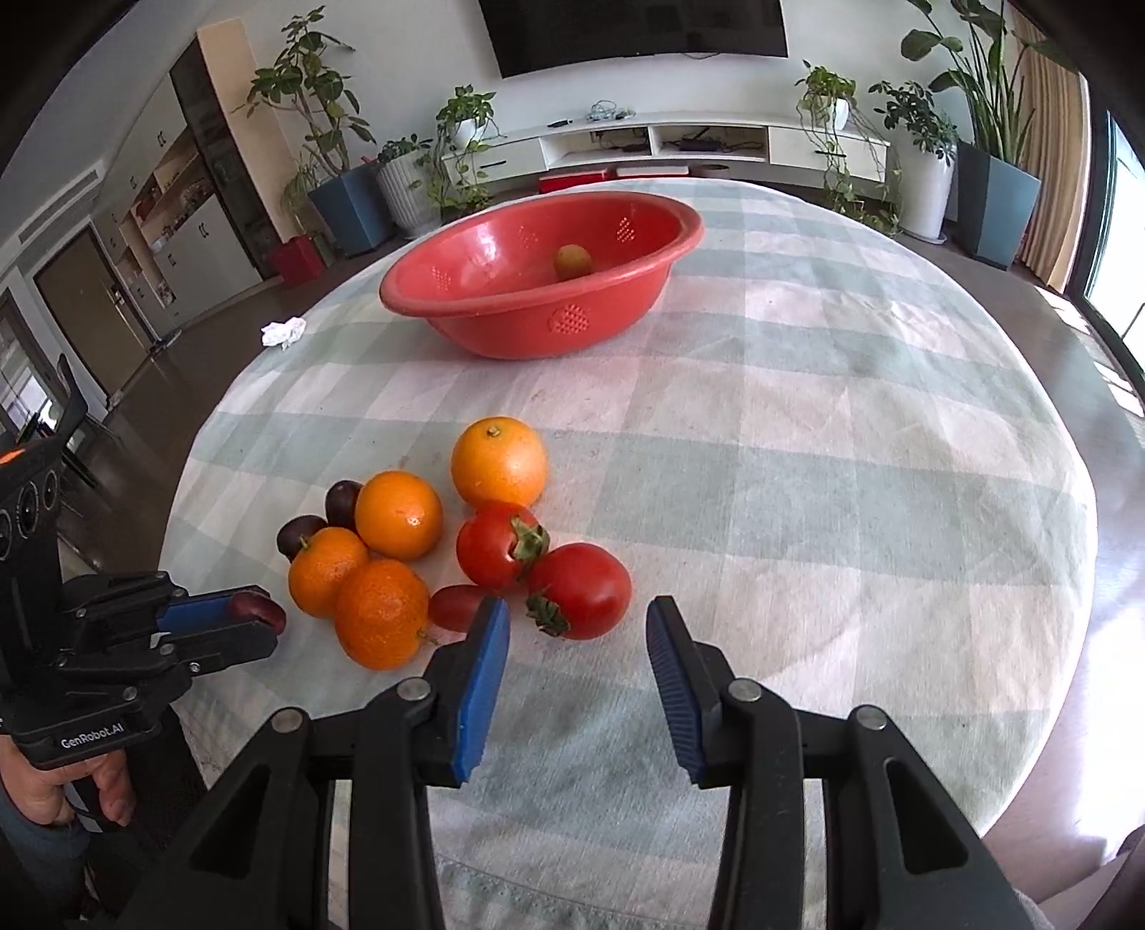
Operator: If the arm picks up objects in order from the left of the image to the right, which does it grab first, the red tomato seen at [578, 589] or the white tissue seen at [276, 334]?
Robot: the white tissue
Operator: If fog creeps into the image from the top edge, which of the white tissue seen at [276, 334] or the red tomato seen at [578, 589] is swallowed first?
Robot: the white tissue
Operator: Looking from the camera, on which side of the red tomato seen at [578, 589] would you find the white tissue seen at [276, 334], left or right?
Robot: left
